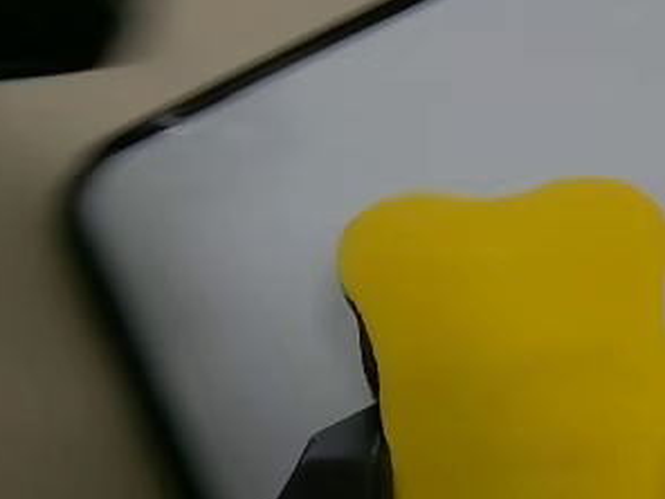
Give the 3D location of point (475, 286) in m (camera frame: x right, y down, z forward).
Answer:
(0.015, 0.004, 0.093)

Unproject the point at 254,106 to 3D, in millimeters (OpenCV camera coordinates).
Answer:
(-12, -22, 145)

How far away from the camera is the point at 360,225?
0.099 meters

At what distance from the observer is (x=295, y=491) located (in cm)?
7.8

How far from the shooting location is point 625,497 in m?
0.078

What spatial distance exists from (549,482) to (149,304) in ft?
0.226

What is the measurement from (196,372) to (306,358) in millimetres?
15

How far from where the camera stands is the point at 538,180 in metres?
0.129

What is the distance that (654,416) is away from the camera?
0.083 m

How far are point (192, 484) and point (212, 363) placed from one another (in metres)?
0.017

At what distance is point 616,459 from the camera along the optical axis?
0.081 meters

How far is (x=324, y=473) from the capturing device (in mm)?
80

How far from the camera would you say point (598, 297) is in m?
0.090

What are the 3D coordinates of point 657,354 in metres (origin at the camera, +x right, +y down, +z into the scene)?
(0.033, 0.010, 0.087)

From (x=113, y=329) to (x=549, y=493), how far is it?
0.240 feet

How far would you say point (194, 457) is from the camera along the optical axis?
11.5 centimetres
